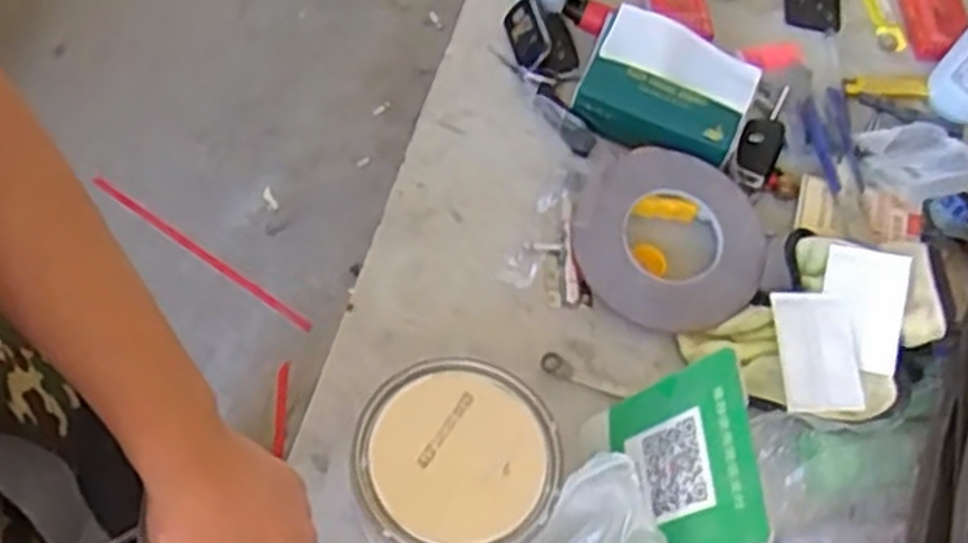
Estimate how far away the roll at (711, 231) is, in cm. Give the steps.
Edge pixels: (571, 243), (768, 245)
Actual size ≈ 15.6 cm
Size in pixels = √((768 − 571)² + (245 − 243)²) = 197 px
Focal length ≈ 900 px
Distance = focal length × actual size ÷ size in pixels = 900 × 15.6 ÷ 197 = 71.3 cm
